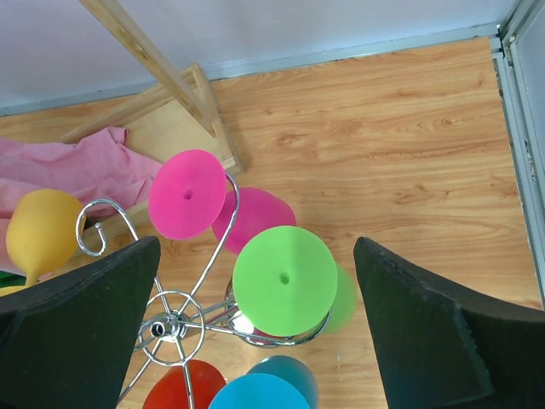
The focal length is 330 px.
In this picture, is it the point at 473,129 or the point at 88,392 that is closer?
the point at 88,392

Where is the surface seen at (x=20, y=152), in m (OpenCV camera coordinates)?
(-0.508, -0.101, 0.668)

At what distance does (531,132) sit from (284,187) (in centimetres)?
43.5

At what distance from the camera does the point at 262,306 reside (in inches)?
8.98

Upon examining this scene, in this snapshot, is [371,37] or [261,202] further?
[371,37]

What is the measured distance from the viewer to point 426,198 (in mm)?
539

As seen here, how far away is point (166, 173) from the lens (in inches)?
11.10

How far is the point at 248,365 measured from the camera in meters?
0.547

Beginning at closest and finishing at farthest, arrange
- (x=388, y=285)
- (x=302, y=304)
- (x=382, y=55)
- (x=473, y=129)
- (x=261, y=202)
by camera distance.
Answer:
1. (x=388, y=285)
2. (x=302, y=304)
3. (x=261, y=202)
4. (x=473, y=129)
5. (x=382, y=55)

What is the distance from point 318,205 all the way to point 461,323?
513 millimetres

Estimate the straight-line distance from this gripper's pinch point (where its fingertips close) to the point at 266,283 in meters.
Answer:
0.093

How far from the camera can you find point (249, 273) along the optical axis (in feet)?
0.782

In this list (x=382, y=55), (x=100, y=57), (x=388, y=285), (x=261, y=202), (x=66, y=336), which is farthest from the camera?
(x=100, y=57)

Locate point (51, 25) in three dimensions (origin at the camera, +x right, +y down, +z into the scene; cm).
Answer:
(-38.8, -31.4, 58.2)

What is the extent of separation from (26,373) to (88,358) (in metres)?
0.024

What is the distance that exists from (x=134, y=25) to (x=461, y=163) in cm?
51.8

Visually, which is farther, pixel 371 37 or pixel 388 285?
pixel 371 37

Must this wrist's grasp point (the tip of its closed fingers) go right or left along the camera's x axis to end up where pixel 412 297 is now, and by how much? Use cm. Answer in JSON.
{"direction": "right", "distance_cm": 4.6}

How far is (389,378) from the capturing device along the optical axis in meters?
0.109

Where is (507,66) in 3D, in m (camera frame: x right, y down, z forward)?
(0.425, -0.243, 0.585)

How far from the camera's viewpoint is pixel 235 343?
1.834 ft

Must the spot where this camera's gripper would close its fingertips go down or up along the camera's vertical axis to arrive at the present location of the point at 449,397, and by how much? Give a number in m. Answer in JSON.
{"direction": "down", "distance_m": 0.025}

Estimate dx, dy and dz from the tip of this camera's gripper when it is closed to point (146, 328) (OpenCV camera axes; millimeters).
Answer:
(-79, 68, 79)

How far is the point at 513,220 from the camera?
1.647 ft

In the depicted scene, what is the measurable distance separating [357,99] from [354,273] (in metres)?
0.314

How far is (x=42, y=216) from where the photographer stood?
0.406 metres

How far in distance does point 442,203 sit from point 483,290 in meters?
0.143
